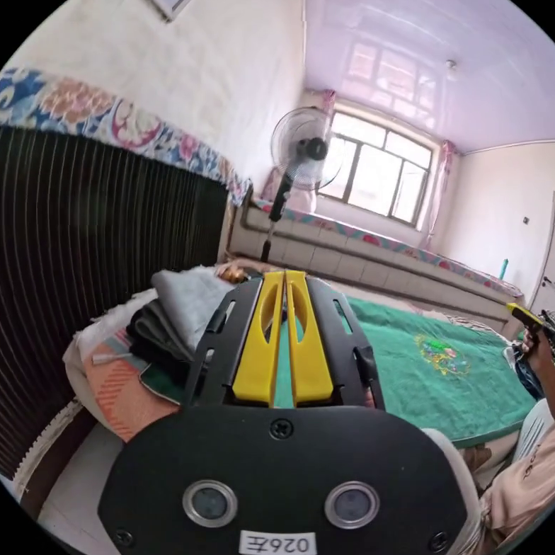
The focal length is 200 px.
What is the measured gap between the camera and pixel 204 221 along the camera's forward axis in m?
1.16

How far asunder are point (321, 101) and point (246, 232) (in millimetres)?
3641

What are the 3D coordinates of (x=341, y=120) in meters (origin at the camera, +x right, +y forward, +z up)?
(1.454, 3.644, 3.669)

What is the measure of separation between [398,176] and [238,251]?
4.35 meters

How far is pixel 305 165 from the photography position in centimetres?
133.3

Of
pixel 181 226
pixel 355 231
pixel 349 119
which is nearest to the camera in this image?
pixel 181 226

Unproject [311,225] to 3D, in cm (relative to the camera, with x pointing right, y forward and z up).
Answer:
(34.5, 195.1, 52.6)

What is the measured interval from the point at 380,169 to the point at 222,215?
4378mm

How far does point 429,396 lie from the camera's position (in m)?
0.51

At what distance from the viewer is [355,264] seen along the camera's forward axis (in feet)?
6.64

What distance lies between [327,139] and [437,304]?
7.660ft

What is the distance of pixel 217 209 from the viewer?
125.3 cm

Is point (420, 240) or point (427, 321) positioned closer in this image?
point (427, 321)

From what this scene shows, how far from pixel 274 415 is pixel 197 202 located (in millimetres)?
1157

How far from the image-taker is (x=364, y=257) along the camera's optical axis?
198.3cm

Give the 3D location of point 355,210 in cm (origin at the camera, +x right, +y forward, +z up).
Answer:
(177.8, 418.5, 153.1)

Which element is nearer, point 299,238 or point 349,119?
point 299,238

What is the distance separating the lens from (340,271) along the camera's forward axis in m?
2.07

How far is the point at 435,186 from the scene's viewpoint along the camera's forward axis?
369.8 centimetres

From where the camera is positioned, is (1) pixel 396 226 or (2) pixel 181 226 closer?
(2) pixel 181 226

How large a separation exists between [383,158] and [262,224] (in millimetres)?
3912

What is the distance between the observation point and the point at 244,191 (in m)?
1.74

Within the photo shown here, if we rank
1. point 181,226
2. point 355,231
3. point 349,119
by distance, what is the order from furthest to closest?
point 349,119 → point 355,231 → point 181,226
